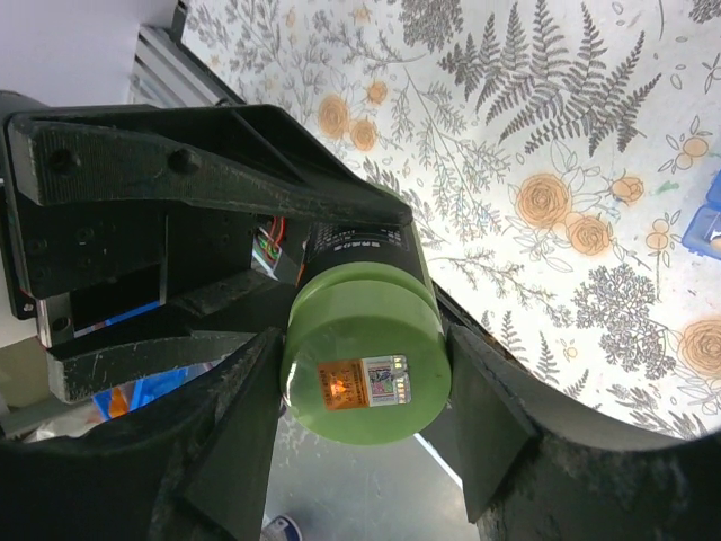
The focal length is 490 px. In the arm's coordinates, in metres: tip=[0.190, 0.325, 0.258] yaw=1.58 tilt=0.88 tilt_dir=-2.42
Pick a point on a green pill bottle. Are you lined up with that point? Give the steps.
Green pill bottle: at (365, 366)
Going straight down, the gripper lands at: (365, 335)
Offset right in the image ≈ 0.012 m
Offset up in the image ≈ -0.002 m
Image right, in the arm's axes = (cos(yaw), sin(yaw)) = (cos(1.58), sin(1.58)) = (-0.009, 1.000)
Image up, in the arm's axes = (-sin(yaw), cos(yaw)) = (-1.000, -0.009)
Move = offset right × image right + offset up × image up = 0.012 × (-0.009, 1.000) + (-0.002) × (-1.000, -0.009) = (0.002, 0.012) m
Target = tip + move = (0.190, 0.325) + (0.002, 0.012) = (0.192, 0.337) m
Length of the move = √(0.002² + 0.012²) = 0.012 m
Lined up (within 0.02 m)? 0.012 < 0.02, so yes
